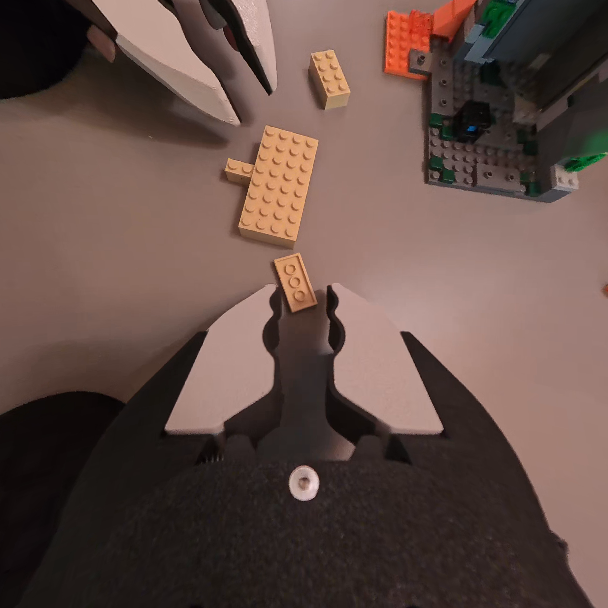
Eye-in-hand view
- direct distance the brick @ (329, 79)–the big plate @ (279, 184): 8.1 cm
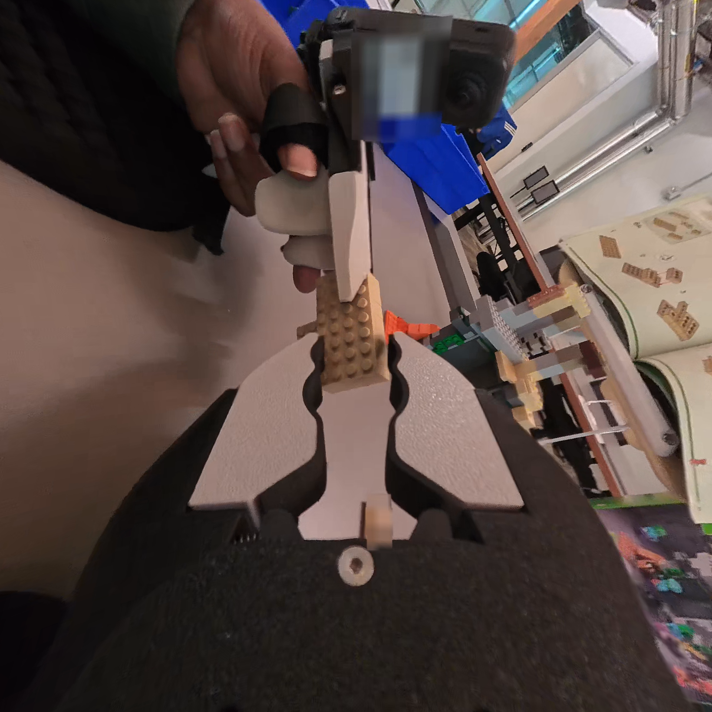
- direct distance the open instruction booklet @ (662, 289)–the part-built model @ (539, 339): 17.4 cm
